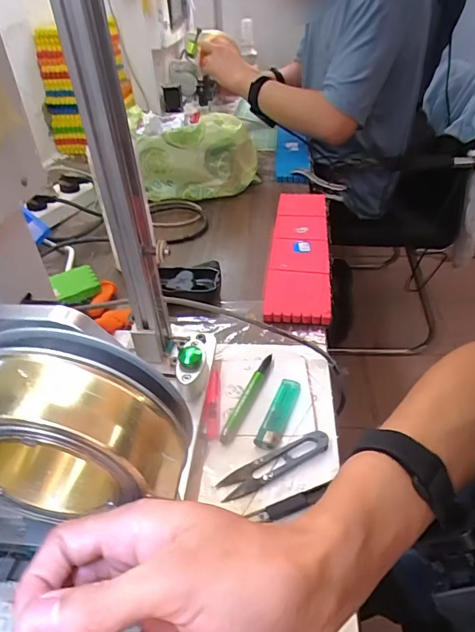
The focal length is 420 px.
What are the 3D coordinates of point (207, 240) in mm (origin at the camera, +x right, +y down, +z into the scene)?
(-49, -123, 687)

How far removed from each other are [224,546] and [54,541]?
8.1 cm

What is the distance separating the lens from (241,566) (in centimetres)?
16.0

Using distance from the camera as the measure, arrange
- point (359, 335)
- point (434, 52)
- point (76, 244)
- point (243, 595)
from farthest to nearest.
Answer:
1. point (359, 335)
2. point (434, 52)
3. point (76, 244)
4. point (243, 595)

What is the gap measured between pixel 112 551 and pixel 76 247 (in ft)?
1.843

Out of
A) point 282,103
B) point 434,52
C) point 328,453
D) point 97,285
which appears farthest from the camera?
point 434,52

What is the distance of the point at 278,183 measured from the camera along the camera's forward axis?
82.1 centimetres

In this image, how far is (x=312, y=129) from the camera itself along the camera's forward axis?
873 millimetres

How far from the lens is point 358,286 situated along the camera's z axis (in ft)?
5.363

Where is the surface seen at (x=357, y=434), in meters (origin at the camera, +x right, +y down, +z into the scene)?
(0.331, 0.327, 1.158)

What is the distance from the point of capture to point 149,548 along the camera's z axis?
17.5 centimetres

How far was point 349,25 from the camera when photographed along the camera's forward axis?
2.316 ft

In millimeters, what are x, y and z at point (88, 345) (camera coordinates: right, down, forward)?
(-68, 14, 194)

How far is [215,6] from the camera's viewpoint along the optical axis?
1282 millimetres

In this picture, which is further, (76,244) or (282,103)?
(282,103)

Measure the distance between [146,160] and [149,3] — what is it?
0.462 m

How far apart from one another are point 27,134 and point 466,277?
1693 mm

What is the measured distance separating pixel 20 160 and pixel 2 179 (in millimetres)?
22

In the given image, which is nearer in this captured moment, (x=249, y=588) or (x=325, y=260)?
(x=249, y=588)

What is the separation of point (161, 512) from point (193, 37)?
1.211 metres

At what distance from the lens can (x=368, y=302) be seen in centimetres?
163.2

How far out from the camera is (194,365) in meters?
0.397

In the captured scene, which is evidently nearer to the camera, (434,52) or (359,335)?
(434,52)
